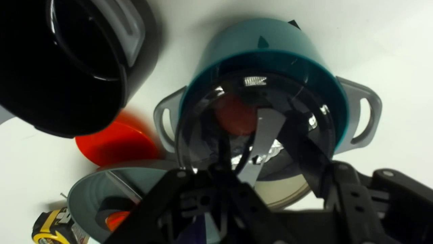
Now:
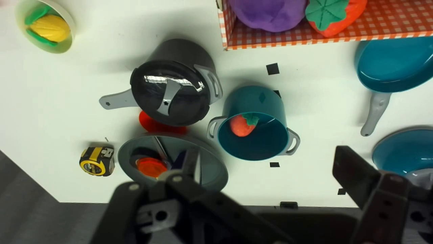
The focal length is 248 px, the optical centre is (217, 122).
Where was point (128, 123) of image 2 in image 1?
[77, 162]
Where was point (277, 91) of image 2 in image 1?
[293, 22]
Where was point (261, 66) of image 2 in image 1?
out of view
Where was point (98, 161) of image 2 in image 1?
[52, 232]
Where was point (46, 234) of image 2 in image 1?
out of view
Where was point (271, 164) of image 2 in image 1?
hidden
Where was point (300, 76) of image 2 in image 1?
out of view
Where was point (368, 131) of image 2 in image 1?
out of view
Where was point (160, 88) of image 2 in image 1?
out of view
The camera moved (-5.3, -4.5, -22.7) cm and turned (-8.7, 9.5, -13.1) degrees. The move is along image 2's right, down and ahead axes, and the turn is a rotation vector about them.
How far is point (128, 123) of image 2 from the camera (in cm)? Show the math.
Same point in image 1: (77, 162)
Lens distortion: small
Corrected for the turn = (77, 162) rotated by (8.7, -9.5, 13.1) degrees = (16, 85)
Parallax in x = 16 - 128 = -112 px
Pixels from centre = 16 - 217 = -201 px
Depth = (focal length · move right - pixels from centre · move ahead) / parallax = (248 · (-5.3) - (-201) · (-22.7)) / (-112) = (-1314.4 - 4562.7) / (-112) = -5877.1 / (-112) = 52.5 cm
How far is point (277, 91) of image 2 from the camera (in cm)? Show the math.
Same point in image 1: (293, 22)
Lens distortion: small
Corrected for the turn = (293, 22) rotated by (8.7, -9.5, 13.1) degrees = (279, -3)
Parallax in y = -3 - 91 = -94 px
Pixels from centre = -3 - 122 = -125 px
Depth = (focal length · move down - pixels from centre · move ahead) / parallax = (248 · (-4.5) - (-125) · (-22.7)) / (-94) = (-1116 - 2837.5) / (-94) = -3953.5 / (-94) = 42.1 cm
